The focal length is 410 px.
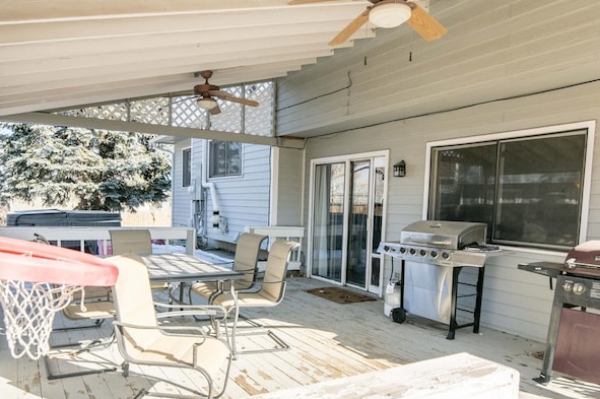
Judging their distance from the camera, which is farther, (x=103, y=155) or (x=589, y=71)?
(x=103, y=155)

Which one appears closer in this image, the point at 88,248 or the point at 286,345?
the point at 286,345

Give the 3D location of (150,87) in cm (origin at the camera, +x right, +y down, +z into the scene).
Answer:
(-210, -157, 570)

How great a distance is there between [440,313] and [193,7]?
3752 millimetres

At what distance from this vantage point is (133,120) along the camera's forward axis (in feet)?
20.1

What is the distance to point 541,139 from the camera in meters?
4.21

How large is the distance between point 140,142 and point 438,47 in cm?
1390

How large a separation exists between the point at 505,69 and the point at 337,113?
253 cm

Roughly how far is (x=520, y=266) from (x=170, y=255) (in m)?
3.77

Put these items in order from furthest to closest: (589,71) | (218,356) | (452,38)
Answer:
(452,38) > (589,71) > (218,356)

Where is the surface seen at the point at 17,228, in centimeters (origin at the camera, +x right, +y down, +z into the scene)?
(-350, 36, 499)

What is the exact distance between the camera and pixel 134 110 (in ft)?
20.2

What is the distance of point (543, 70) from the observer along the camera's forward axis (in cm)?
363

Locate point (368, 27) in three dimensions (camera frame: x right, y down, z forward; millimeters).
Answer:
(809, -2045, 4870)

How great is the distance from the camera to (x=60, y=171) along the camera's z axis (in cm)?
1384

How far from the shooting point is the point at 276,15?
3.71m

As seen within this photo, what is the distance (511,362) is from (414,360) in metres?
0.85

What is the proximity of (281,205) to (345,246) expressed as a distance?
1512mm

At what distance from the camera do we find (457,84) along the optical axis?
14.1 ft

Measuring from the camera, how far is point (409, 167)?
555cm

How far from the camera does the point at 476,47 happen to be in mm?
4149

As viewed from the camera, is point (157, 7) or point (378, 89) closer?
point (157, 7)

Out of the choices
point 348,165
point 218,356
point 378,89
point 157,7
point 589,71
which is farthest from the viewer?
point 348,165
